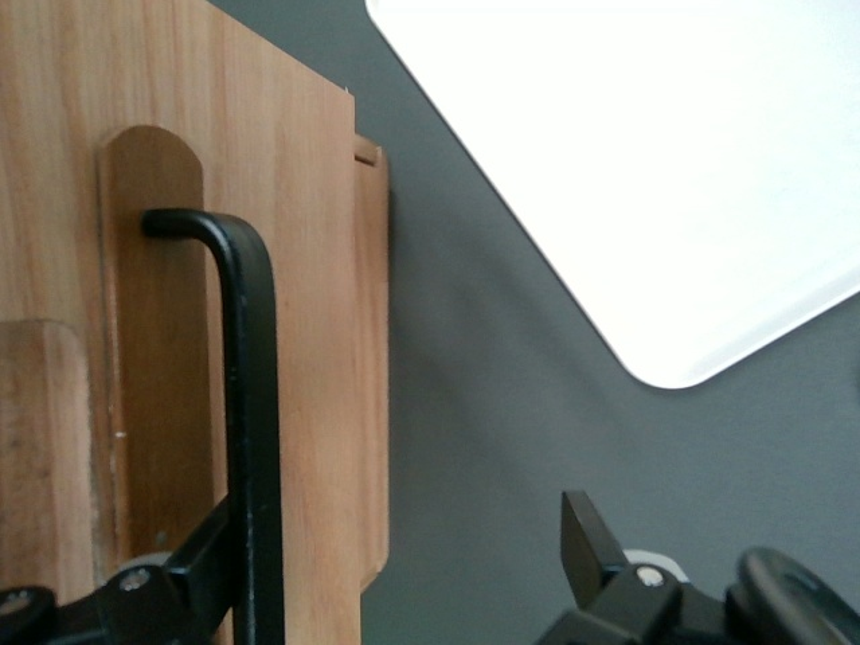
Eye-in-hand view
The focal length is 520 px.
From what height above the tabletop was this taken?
Approx. 36.9 cm
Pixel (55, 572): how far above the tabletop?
Approx. 29.4 cm
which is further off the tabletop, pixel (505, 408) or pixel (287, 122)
Pixel (287, 122)
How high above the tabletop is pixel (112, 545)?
Approx. 28.8 cm
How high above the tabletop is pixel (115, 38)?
Approx. 27.7 cm
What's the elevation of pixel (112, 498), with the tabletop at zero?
Approx. 28.7 cm
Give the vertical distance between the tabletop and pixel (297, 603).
Approx. 21.9 cm
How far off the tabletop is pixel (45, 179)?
Approx. 29.4 cm
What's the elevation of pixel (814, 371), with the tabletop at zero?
Approx. 0.0 cm
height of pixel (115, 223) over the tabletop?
Approx. 28.1 cm
